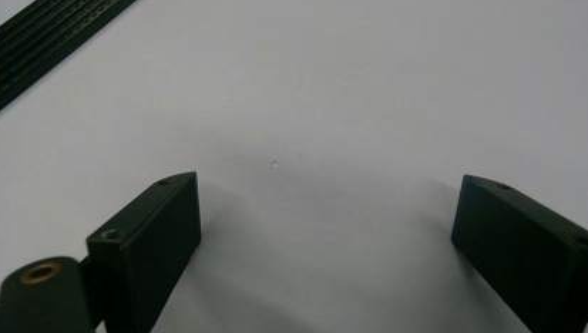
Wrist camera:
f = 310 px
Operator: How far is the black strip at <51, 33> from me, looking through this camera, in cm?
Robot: Looks like 13.9 cm.
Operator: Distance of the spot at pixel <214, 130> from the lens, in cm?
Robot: I'd estimate 12.1 cm.
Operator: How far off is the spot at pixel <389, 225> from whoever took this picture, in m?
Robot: Estimated at 0.105 m.
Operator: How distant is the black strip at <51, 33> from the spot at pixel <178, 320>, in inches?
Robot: About 5.5 in apart.
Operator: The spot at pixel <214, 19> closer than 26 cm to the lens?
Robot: Yes.
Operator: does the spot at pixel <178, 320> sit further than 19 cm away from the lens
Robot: No.
